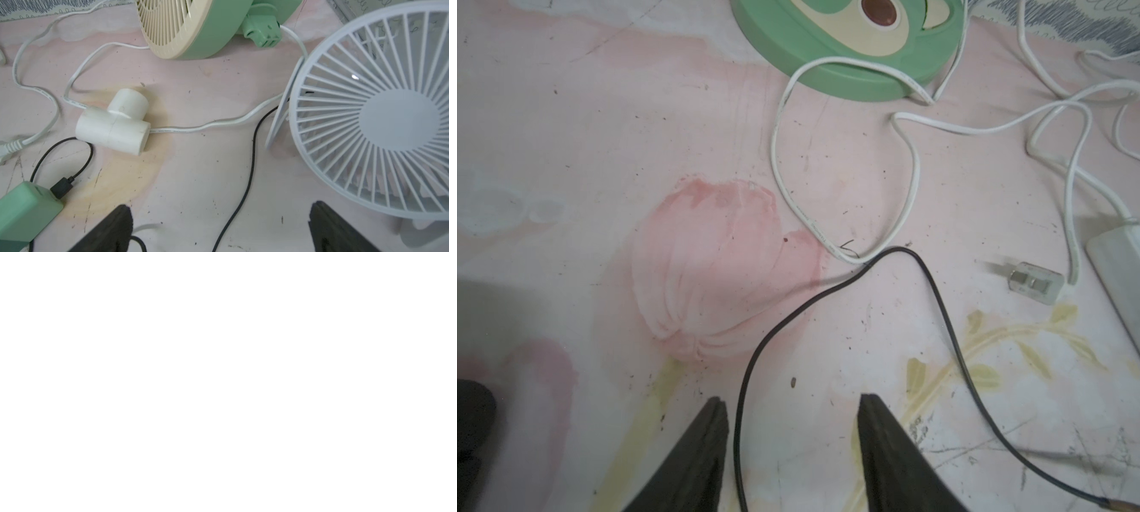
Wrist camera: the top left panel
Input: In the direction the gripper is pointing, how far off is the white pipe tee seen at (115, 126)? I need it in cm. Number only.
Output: 9.7
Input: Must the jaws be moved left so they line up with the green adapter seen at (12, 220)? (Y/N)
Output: Y.
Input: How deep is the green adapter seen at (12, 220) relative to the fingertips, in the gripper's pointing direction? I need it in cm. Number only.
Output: 3.3
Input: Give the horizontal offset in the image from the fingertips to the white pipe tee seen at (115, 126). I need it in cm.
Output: left 10.2
